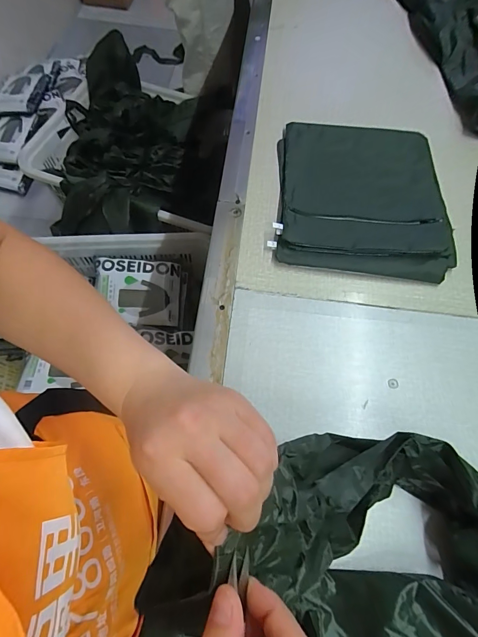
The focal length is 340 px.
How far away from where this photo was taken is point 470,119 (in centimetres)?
69.5

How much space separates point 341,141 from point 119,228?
2.443ft

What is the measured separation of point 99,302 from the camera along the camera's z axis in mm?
269

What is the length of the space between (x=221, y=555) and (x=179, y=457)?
2.62 inches

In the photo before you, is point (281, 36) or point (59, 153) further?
point (59, 153)

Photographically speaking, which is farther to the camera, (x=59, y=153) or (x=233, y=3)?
(x=59, y=153)

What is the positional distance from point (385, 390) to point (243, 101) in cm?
64.3

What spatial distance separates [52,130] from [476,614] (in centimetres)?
168.5

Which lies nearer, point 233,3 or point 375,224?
point 375,224

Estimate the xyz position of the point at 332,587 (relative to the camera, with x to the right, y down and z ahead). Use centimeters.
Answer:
(10.1, 29.3, 37.2)

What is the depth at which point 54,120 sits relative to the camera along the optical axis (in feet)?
4.29

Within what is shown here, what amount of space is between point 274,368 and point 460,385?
26.4cm

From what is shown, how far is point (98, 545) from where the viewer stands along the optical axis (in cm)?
28.4

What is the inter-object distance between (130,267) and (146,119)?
22.65 inches

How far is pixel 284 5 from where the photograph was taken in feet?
2.63

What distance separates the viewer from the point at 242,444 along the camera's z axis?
17.3 cm

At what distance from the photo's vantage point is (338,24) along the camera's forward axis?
838 millimetres

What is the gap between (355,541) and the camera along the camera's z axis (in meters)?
0.30

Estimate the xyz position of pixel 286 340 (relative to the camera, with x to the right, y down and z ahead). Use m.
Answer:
(0.069, 0.032, 0.500)

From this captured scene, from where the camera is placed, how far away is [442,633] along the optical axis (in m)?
0.34

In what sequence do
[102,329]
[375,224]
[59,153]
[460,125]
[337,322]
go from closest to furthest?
1. [102,329]
2. [337,322]
3. [375,224]
4. [460,125]
5. [59,153]

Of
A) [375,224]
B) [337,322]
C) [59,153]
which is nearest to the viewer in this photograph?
[337,322]

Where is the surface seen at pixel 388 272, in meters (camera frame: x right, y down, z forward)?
(0.238, -0.073, 0.546)
